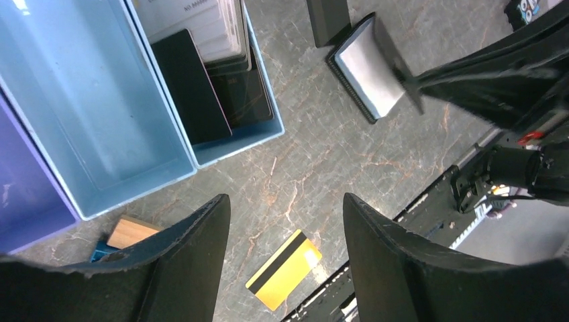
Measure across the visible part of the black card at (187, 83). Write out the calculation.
Real size: about 8.4 cm
Edge pixels: (168, 36), (212, 140)
Size in pixels = sqrt((212 - 168)^2 + (140 - 36)^2) = 113 px
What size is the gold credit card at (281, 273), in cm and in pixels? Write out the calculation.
Real size: about 8.5 cm
Edge pixels: (259, 298), (311, 242)
Size in pixels = sqrt((311 - 259)^2 + (298 - 242)^2) = 76 px
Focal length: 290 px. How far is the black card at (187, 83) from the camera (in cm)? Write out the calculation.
Depth = focal length * real size / size in pixels = 290 * 8.4 / 113 = 21.6 cm
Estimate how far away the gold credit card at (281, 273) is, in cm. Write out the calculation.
Depth = focal length * real size / size in pixels = 290 * 8.5 / 76 = 32.4 cm
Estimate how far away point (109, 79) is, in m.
0.232
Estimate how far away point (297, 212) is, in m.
0.330
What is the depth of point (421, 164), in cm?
41.6
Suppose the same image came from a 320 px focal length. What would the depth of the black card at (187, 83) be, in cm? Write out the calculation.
Depth = focal length * real size / size in pixels = 320 * 8.4 / 113 = 23.8 cm
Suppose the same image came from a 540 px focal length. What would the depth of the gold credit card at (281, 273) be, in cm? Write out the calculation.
Depth = focal length * real size / size in pixels = 540 * 8.5 / 76 = 60.4 cm
